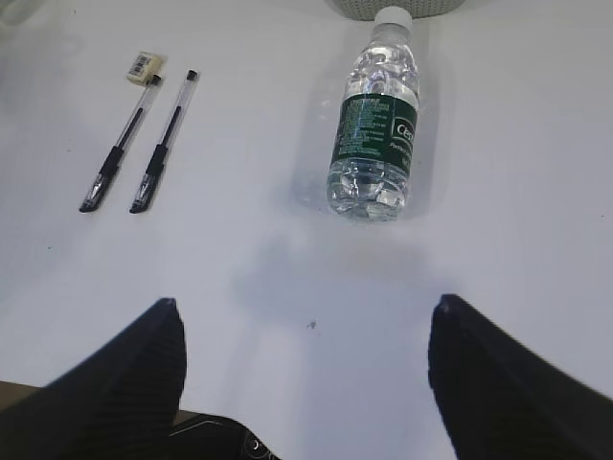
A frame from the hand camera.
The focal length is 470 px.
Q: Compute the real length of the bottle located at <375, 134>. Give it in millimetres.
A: I'd guess 163 mm.
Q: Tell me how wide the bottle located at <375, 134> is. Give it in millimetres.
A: Something like 58 mm.
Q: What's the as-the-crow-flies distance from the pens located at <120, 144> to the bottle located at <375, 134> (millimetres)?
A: Best guess: 255 mm.
